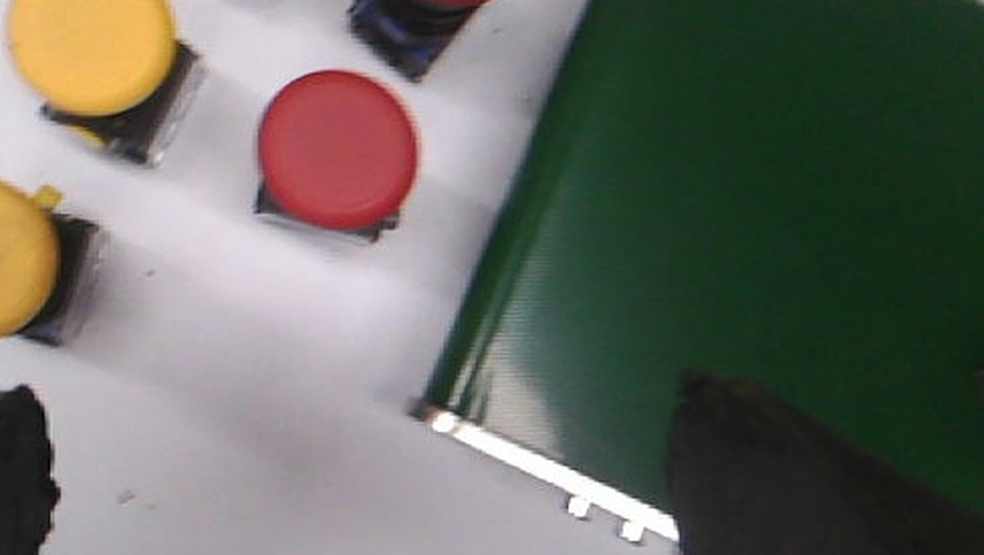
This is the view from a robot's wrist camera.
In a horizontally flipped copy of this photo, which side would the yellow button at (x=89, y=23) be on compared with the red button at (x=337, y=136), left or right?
right
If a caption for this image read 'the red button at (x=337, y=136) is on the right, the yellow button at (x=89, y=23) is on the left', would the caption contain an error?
no
